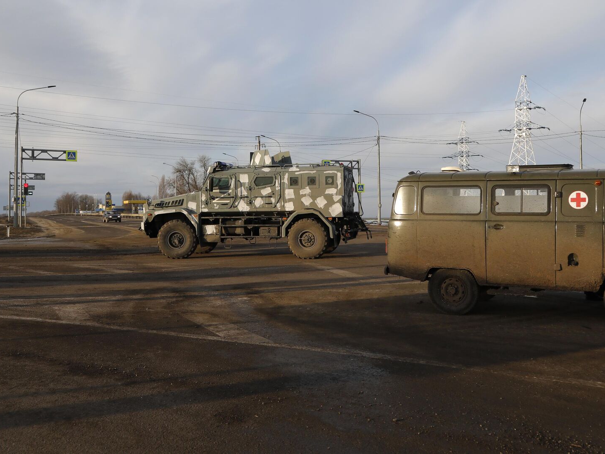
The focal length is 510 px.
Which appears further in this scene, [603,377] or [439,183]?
[439,183]

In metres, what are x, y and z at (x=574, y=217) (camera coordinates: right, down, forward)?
(3.79, -0.13, 6.87)

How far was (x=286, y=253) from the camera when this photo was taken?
1855 centimetres

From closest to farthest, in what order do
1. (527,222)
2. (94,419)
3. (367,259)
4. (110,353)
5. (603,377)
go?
(94,419) < (603,377) < (110,353) < (527,222) < (367,259)

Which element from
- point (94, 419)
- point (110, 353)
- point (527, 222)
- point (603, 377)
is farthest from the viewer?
point (527, 222)

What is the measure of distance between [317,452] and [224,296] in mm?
6383

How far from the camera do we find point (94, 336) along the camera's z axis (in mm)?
6543

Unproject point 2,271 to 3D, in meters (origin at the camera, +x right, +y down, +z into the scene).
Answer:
(-7.51, 1.11, 13.22)

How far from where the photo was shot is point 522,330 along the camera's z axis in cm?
667

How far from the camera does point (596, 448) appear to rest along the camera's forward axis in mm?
3311

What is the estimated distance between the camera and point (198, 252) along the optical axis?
18844 mm

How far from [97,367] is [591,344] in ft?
18.2

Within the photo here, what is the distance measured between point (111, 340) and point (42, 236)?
27850mm

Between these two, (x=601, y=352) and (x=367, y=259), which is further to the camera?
(x=367, y=259)

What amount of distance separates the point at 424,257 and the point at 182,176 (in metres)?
75.4

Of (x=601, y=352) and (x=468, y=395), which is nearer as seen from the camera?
(x=468, y=395)

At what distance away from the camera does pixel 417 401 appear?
4.19 metres

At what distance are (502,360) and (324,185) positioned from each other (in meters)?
11.2

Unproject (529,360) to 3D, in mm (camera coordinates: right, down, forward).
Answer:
(2432, 1429, 5310)

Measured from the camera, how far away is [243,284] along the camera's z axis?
11045 mm

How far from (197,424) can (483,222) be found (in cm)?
522

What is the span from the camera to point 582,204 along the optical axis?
6.86 meters

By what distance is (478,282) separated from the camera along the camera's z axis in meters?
7.49
